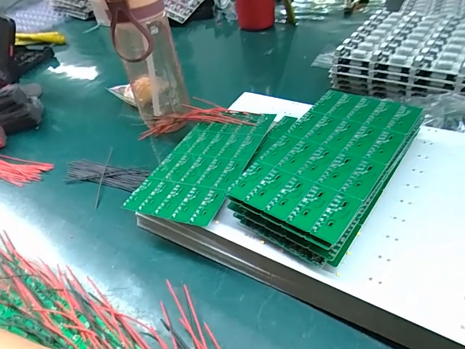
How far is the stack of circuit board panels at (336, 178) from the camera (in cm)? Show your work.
Edge pixels: (393, 100), (298, 258)
Actual span ≈ 17.3 cm
Span in pixels = sqrt((393 - 298)^2 + (258 - 100)^2) = 184 px
Focal length ≈ 330 px
Depth = focal length * actual span / span in pixels = 330 * 17.3 / 184 = 31.0 cm
